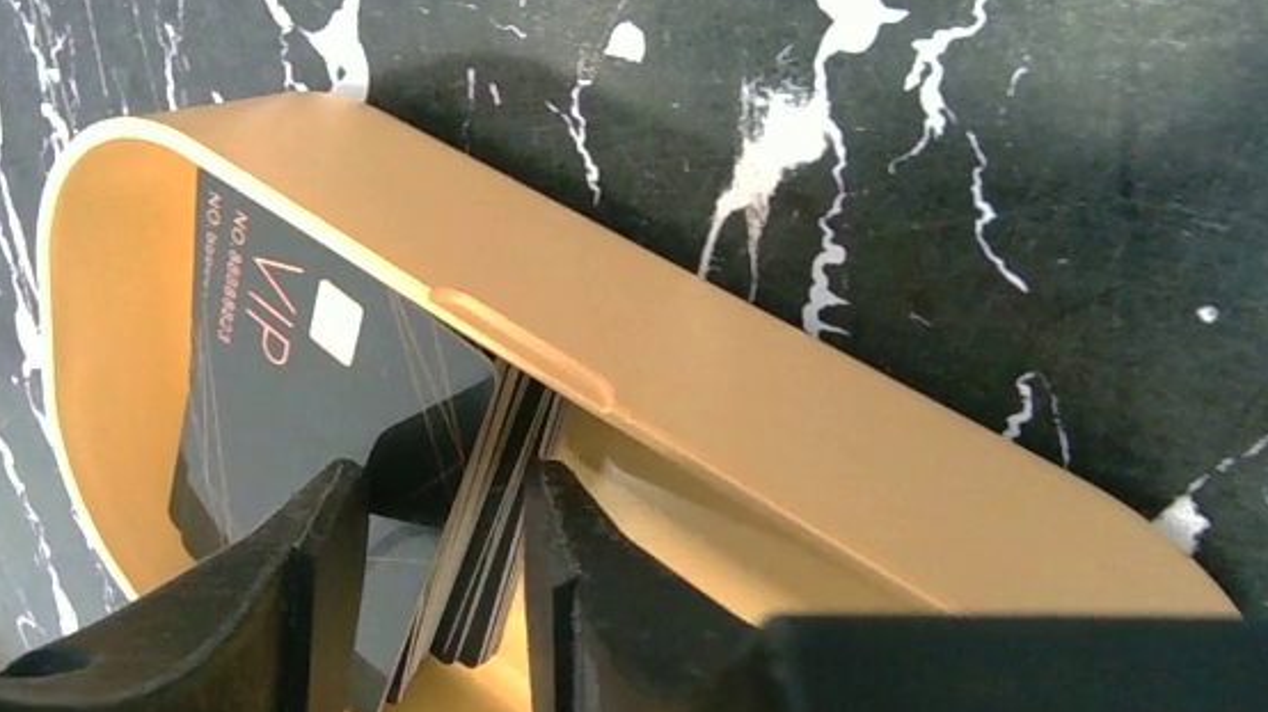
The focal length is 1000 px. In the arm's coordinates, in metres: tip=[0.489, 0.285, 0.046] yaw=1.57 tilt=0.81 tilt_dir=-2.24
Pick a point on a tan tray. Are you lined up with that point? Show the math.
Tan tray: pixel (783, 470)
Where the gripper would land if lowered vertically: (439, 482)
Offset right in the image ≈ 0.055 m
Offset up in the image ≈ 0.026 m
Image right, in the arm's axes = (cos(yaw), sin(yaw)) = (cos(1.57), sin(1.57)) = (0.001, 1.000)
Image up, in the arm's axes = (-sin(yaw), cos(yaw)) = (-1.000, 0.001)
Move = offset right × image right + offset up × image up = 0.055 × (0.001, 1.000) + 0.026 × (-1.000, 0.001) = (-0.026, 0.055) m
Goal = tip + move = (0.489, 0.285) + (-0.026, 0.055) = (0.463, 0.340) m
Length of the move = √((-0.026)² + 0.055²) = 0.061 m
Lined up (within 0.02 m)? 0.061 ≥ 0.02, so no
